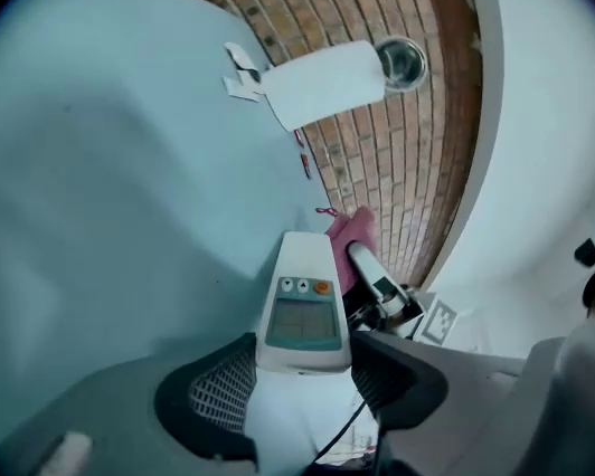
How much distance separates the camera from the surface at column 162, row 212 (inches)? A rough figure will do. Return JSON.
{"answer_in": 3}
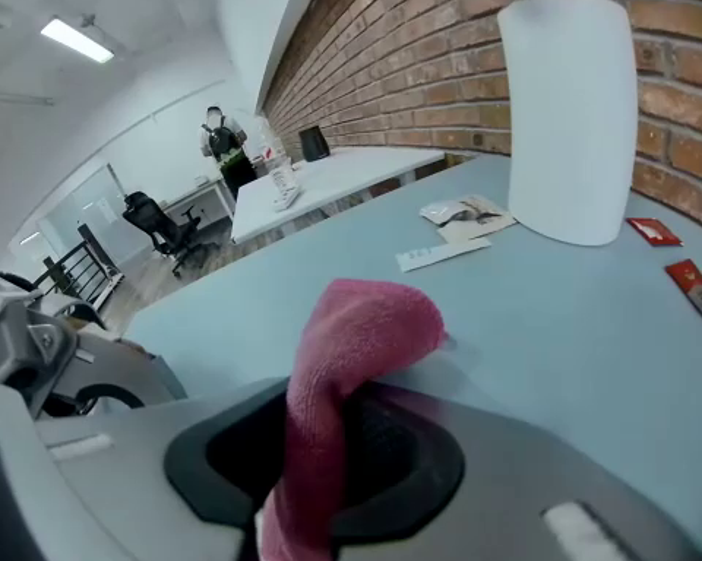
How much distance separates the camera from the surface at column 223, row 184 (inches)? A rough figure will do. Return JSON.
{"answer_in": 106}
